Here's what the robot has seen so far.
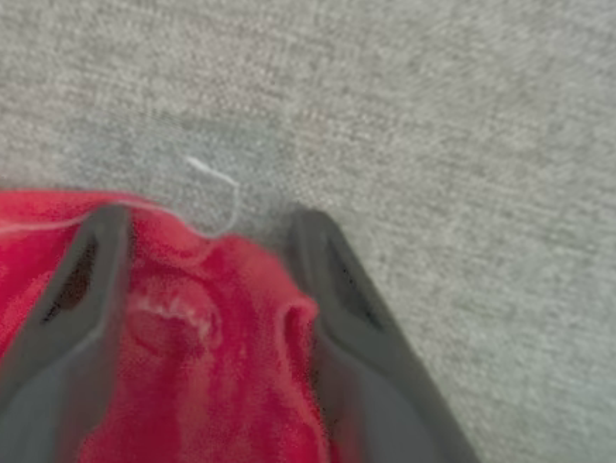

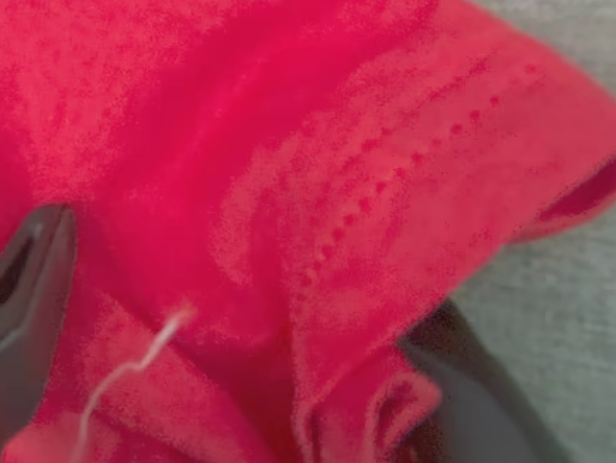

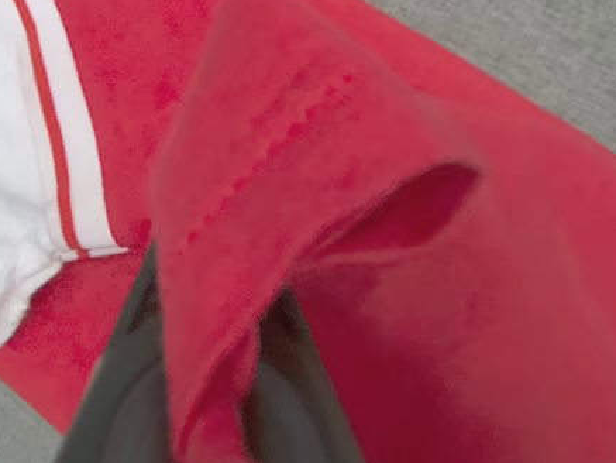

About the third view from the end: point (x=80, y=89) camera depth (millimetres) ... 93
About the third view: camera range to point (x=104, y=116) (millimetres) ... 186
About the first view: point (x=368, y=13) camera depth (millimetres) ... 99
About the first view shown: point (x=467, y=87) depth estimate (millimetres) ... 101
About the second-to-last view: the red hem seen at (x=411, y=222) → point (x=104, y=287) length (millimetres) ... 49
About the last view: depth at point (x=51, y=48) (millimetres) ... 187
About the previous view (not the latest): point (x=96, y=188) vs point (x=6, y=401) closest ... point (x=6, y=401)
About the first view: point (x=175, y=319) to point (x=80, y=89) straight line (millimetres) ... 36
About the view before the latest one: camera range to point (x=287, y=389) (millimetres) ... 101
